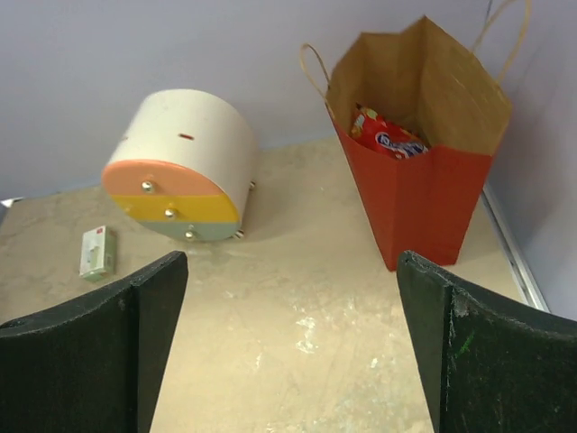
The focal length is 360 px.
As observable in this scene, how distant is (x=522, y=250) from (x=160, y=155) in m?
0.622

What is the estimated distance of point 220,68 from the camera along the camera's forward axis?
66.7 cm

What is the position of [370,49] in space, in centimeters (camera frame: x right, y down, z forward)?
(12.4, -27.8, 56.7)

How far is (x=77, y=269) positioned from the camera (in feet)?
2.492

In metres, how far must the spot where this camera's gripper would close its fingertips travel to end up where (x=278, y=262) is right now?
0.529

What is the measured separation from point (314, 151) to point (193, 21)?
35.0cm

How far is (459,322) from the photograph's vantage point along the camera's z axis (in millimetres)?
96

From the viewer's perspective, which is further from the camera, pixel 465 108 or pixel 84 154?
pixel 84 154

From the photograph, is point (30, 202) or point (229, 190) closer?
point (229, 190)

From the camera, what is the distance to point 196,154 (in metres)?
0.535

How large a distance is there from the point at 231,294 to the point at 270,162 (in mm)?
314

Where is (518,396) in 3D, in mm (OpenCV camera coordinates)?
(45, 35, 71)

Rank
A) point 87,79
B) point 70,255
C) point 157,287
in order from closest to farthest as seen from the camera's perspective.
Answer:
point 157,287 → point 87,79 → point 70,255

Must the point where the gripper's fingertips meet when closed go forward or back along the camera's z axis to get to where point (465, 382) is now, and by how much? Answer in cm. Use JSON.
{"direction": "back", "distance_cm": 5.7}

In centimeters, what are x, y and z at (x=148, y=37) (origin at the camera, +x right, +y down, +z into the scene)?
(-25.2, -31.7, 60.4)

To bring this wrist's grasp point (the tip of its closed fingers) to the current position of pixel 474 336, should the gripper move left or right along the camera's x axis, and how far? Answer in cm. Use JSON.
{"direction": "right", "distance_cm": 4.6}

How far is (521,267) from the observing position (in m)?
0.593

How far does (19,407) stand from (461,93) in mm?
591

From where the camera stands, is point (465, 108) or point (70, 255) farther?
point (70, 255)

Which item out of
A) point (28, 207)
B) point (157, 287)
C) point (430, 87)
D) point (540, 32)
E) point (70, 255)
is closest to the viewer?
point (157, 287)

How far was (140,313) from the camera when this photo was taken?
0.104 meters

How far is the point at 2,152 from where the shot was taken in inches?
31.10

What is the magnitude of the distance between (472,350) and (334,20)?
2.116 feet

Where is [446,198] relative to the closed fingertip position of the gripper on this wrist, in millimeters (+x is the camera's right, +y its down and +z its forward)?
(198, -46, 307)

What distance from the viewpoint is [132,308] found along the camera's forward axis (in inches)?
3.93

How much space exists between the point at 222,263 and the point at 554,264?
56.5 centimetres

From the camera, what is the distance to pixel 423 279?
0.403 feet
